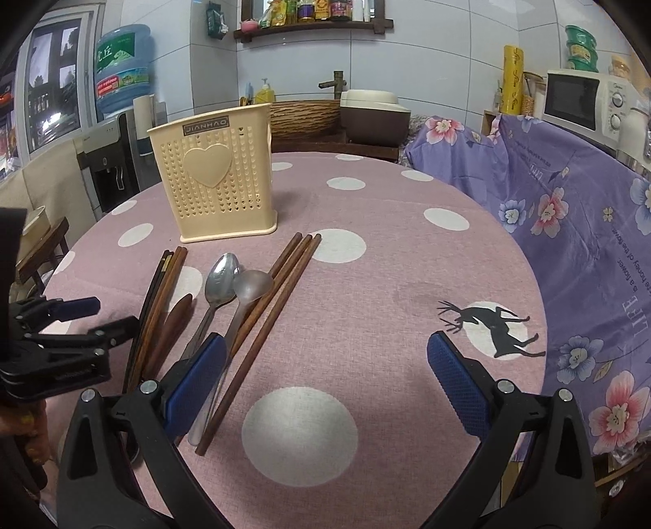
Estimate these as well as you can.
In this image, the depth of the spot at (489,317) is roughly 19.1 centimetres.
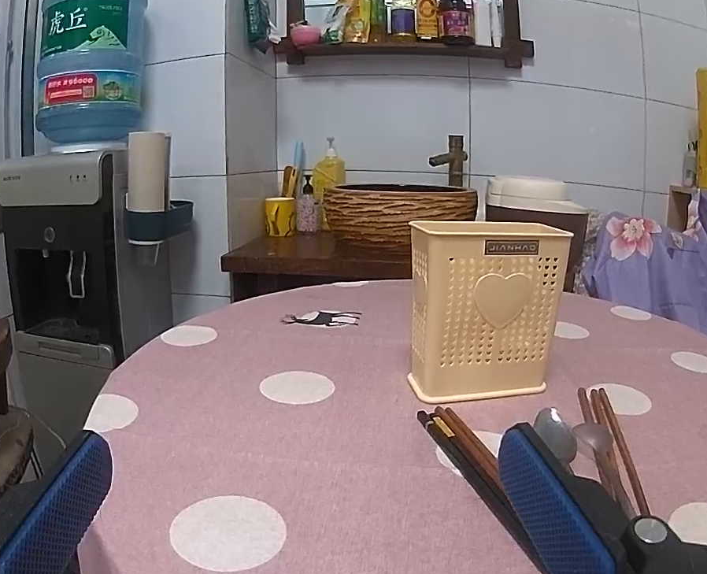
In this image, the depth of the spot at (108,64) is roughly 86.3 centimetres.
